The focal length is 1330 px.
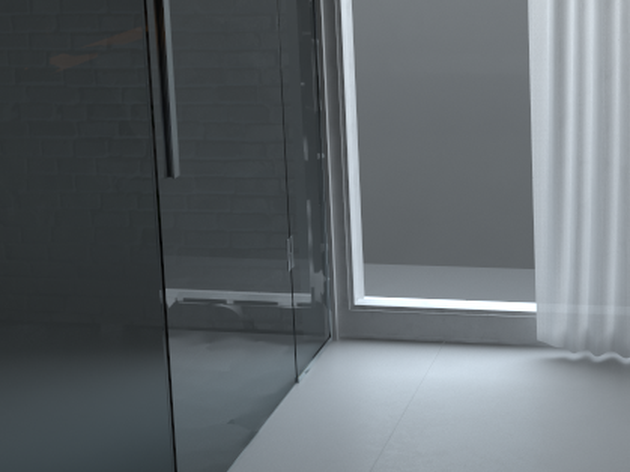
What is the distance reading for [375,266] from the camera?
431 cm

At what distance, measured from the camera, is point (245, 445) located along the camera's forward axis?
366 cm

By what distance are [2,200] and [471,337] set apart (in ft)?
5.39

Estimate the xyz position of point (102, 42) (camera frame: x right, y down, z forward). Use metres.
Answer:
(-0.46, -0.42, 2.97)

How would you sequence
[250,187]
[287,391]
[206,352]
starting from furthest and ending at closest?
[287,391] → [250,187] → [206,352]

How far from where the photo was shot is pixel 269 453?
3620 mm

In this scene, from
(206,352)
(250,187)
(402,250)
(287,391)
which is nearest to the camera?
(206,352)

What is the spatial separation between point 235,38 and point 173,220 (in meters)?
0.56

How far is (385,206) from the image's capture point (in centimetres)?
424

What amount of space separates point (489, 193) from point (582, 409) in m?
0.76

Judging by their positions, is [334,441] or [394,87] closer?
[334,441]

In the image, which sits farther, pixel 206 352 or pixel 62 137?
pixel 206 352

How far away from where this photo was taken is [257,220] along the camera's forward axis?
3.65 meters

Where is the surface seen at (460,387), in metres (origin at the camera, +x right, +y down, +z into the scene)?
(0.42, 0.43, 3.92)

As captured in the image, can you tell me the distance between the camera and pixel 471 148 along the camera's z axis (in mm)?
4092

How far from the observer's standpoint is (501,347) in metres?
4.17

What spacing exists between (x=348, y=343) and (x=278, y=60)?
1015 mm

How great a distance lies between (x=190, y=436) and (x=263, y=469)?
0.32 m

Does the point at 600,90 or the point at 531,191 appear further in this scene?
the point at 531,191

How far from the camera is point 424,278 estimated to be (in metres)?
4.26

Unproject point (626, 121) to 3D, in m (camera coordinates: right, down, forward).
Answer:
(0.90, -0.32, 3.78)

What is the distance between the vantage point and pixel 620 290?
3.96m

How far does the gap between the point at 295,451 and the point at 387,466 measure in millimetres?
264
